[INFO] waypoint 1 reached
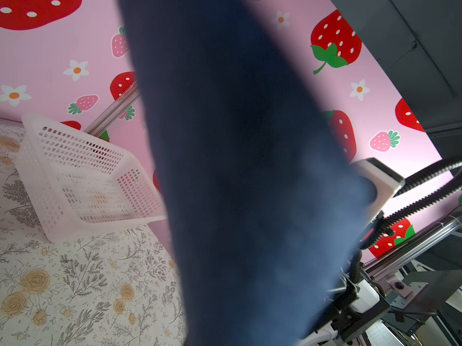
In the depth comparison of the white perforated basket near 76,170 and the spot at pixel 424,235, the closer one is the white perforated basket near 76,170.
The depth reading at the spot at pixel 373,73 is 68.1 centimeters.
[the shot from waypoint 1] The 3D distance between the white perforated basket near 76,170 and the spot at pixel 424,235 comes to 113.5 centimeters.
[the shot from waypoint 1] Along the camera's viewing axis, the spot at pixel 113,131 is 72.8 centimeters out.
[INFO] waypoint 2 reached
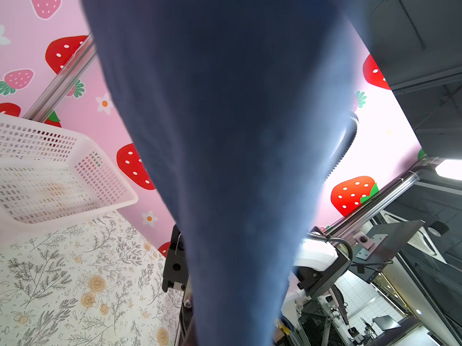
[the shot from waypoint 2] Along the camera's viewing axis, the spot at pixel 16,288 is 29.6 centimeters out.
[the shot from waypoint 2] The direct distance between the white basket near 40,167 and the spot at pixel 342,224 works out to 99.3 centimeters.
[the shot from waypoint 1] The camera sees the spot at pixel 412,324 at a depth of 51.0 centimeters.
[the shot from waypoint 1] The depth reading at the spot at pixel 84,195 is 49.9 centimeters.
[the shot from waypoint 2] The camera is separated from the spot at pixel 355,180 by 73.8 centimeters.
